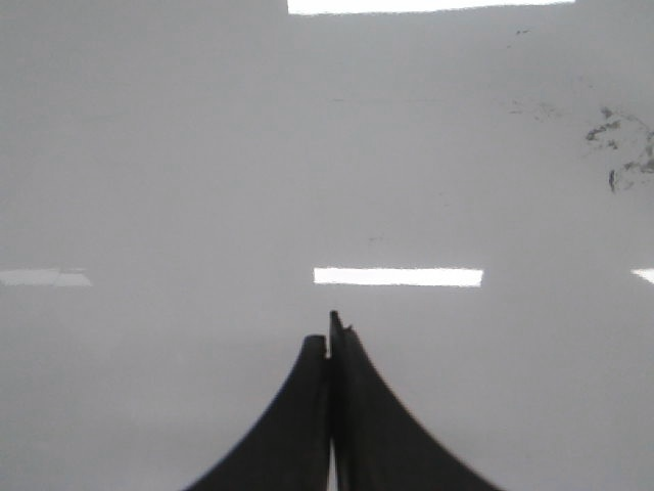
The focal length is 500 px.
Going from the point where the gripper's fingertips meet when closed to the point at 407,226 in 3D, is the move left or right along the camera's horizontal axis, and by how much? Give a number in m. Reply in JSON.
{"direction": "right", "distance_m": 0.053}

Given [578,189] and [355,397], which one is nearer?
[355,397]

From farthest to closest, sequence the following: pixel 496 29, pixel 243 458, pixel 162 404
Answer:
1. pixel 496 29
2. pixel 162 404
3. pixel 243 458

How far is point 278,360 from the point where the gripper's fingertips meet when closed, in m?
0.222

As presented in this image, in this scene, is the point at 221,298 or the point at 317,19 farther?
the point at 317,19

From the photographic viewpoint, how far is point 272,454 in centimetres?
6.9

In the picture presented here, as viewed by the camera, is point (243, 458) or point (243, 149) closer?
point (243, 458)

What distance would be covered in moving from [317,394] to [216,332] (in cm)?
26.1

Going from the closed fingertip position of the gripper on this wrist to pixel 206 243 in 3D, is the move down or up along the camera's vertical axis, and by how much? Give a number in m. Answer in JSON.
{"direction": "up", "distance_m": 0.025}

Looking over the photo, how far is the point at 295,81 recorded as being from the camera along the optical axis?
0.358m

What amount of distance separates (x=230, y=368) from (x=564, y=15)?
331 mm

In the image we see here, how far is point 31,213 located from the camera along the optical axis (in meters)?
0.356

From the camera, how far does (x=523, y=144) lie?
0.340m

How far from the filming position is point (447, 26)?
35.6cm

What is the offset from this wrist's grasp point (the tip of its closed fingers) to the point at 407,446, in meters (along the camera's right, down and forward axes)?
(0.009, -0.002, -0.046)

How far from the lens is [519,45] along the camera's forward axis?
0.351 metres

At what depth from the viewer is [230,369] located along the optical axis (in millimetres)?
331

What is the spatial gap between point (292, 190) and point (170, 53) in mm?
137

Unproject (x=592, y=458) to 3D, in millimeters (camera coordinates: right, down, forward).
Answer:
(163, 136, 308)

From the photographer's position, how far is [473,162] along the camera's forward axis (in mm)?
341

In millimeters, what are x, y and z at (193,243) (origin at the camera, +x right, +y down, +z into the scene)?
(-89, 7, 345)

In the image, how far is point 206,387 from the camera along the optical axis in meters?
0.330

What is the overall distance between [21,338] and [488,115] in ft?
1.152

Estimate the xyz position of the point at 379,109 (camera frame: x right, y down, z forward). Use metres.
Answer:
(0.039, -0.086, 0.350)

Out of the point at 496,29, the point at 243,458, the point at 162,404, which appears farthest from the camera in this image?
the point at 496,29

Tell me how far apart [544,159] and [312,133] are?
15.7 cm
